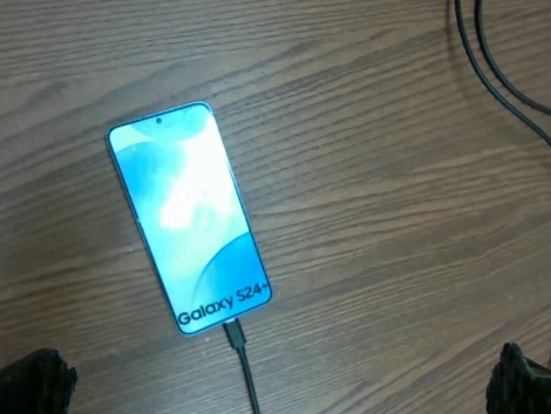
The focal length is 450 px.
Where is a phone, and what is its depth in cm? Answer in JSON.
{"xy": [166, 146], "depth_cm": 31.3}
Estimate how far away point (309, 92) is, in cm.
35.3
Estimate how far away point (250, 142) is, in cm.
34.0
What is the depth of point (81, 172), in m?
0.305
